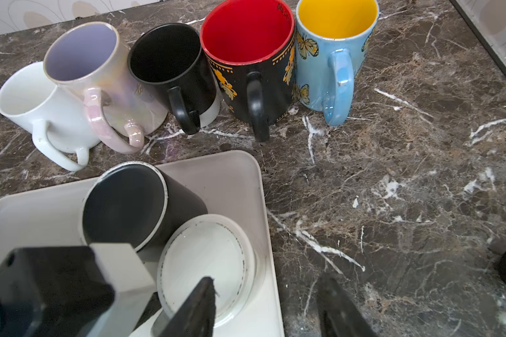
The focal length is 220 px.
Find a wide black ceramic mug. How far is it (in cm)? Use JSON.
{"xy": [246, 31], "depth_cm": 28.2}
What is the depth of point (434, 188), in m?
0.260
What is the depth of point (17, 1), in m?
0.458
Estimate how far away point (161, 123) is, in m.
0.330
